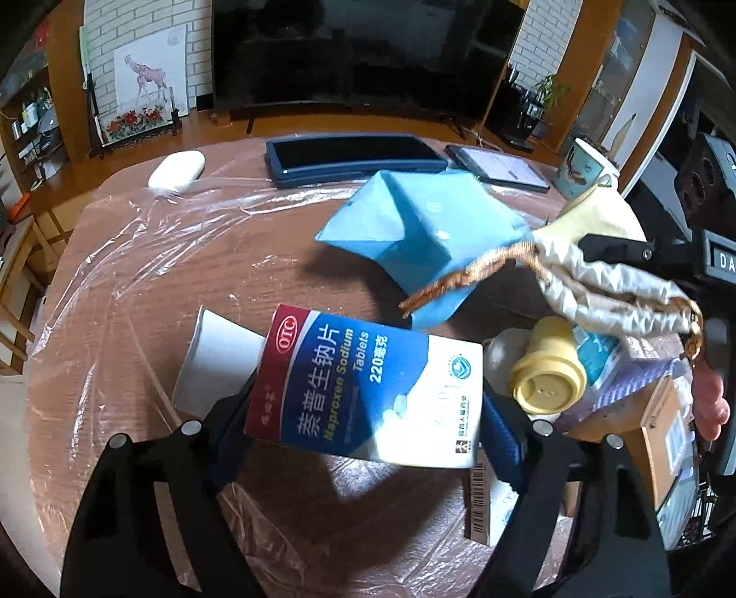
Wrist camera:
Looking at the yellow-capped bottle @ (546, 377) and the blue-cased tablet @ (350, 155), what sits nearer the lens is the yellow-capped bottle.
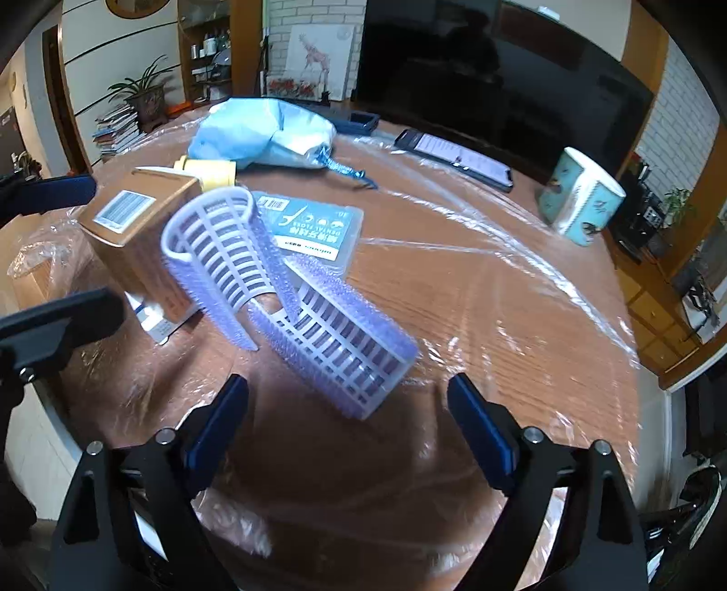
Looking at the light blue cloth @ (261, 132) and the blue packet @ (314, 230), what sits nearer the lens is the blue packet.
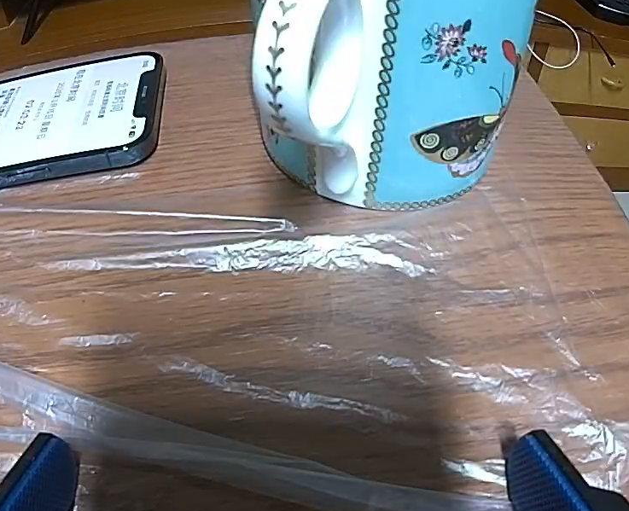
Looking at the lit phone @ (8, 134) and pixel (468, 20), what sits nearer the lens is pixel (468, 20).
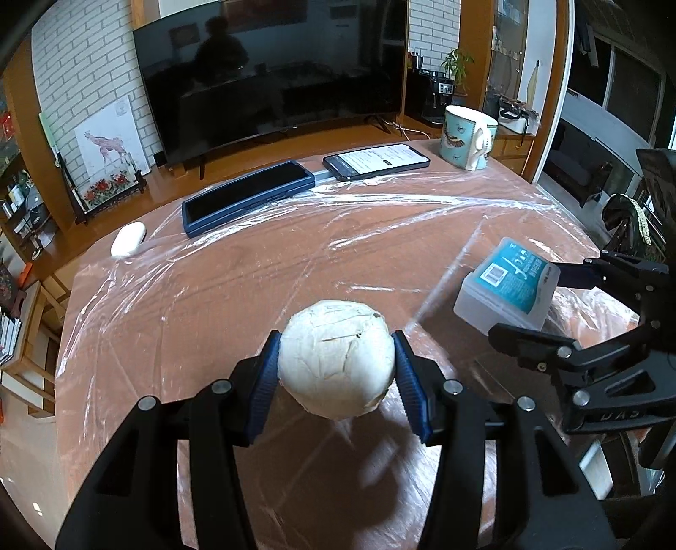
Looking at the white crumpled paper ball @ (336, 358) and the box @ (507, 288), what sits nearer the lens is the white crumpled paper ball.
